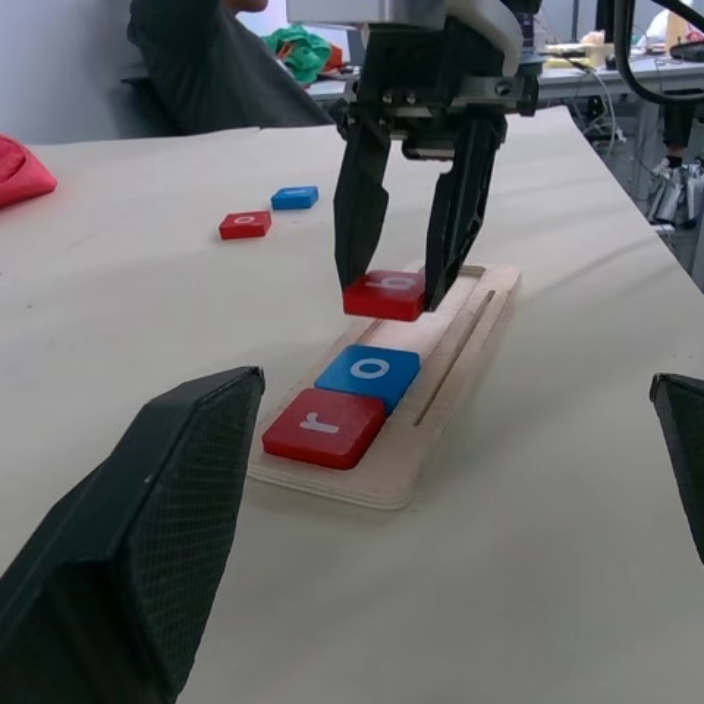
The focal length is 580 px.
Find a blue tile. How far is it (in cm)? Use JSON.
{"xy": [295, 195], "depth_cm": 45.7}
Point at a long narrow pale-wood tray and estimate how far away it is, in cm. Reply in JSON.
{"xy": [448, 367], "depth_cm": 24.0}
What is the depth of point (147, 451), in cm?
6.7
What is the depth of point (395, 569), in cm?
15.9
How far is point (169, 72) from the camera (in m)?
0.932
